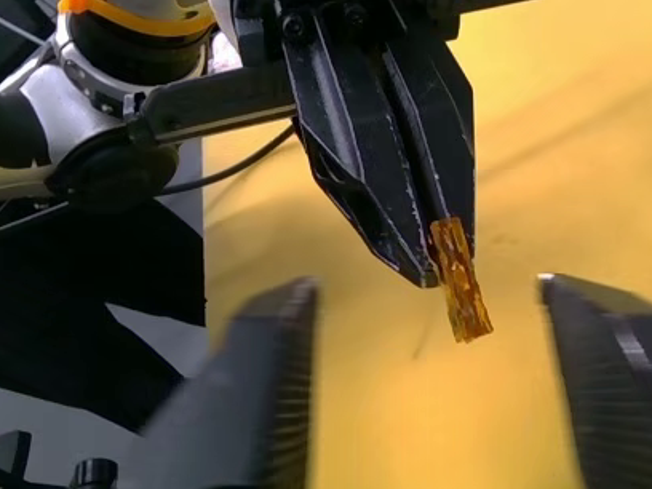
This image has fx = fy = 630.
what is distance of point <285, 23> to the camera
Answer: 0.139 metres
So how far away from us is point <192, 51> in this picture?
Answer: 0.290 metres
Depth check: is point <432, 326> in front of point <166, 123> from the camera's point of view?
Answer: no
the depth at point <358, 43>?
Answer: 0.139 metres
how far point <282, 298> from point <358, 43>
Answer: 0.076 metres
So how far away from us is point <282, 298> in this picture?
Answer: 0.085 metres
